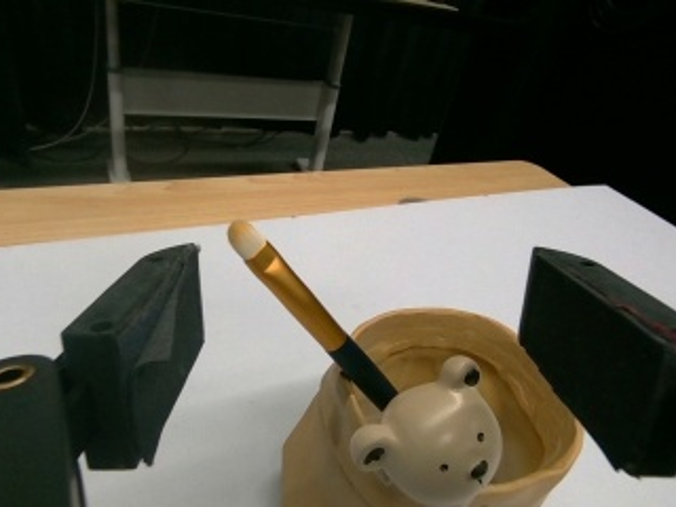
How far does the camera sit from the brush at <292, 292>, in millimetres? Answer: Looks like 102 millimetres.
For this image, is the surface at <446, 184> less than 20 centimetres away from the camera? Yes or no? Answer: No
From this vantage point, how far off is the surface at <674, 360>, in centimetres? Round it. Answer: The camera is 7 centimetres from the surface at <674, 360>.
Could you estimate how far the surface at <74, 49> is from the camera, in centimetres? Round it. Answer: Its depth is about 141 centimetres.
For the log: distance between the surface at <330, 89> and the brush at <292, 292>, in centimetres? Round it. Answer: Best guess: 168 centimetres.
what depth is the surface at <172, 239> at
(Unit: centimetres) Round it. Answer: 29 centimetres, roughly.
